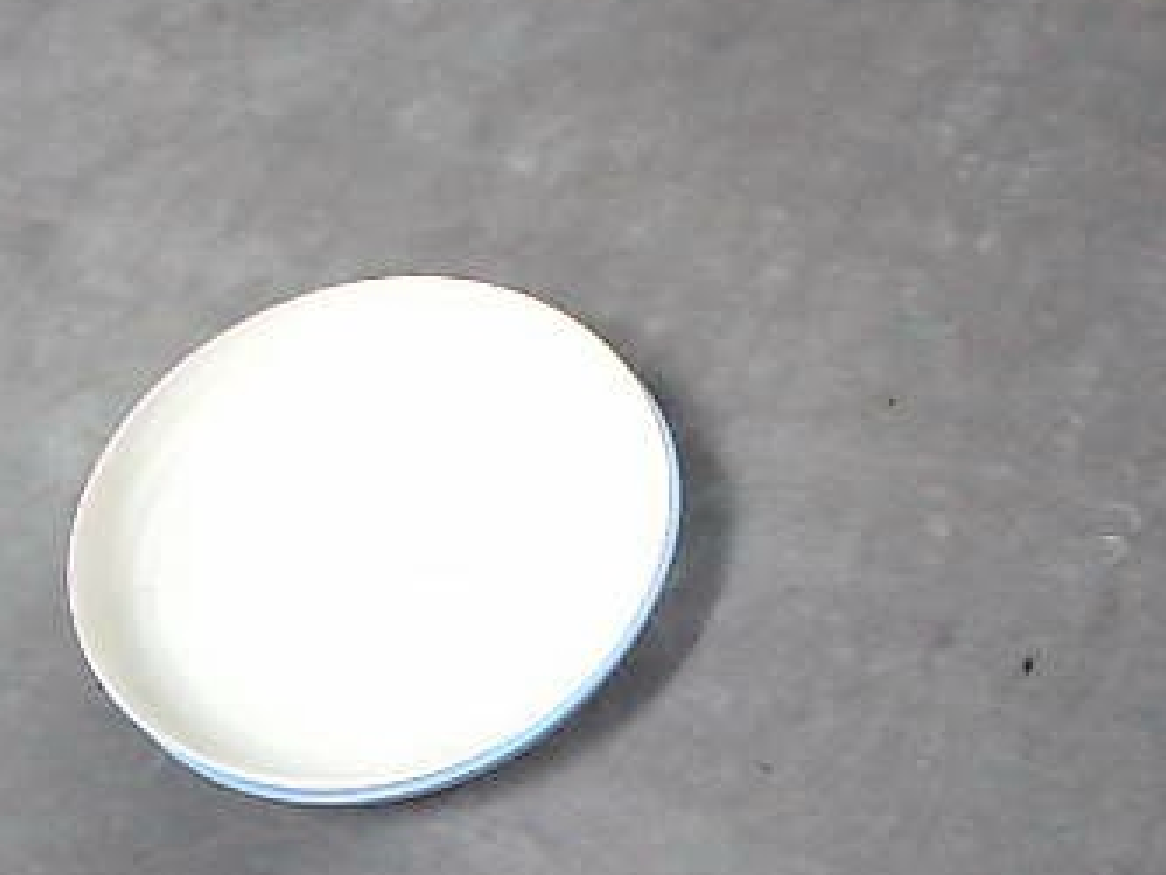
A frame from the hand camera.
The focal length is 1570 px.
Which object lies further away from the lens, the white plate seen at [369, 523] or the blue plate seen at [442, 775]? the white plate
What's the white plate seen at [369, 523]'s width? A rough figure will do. 197 mm
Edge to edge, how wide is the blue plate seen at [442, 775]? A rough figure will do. 198 mm
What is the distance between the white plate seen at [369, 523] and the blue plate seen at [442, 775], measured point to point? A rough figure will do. 115 mm
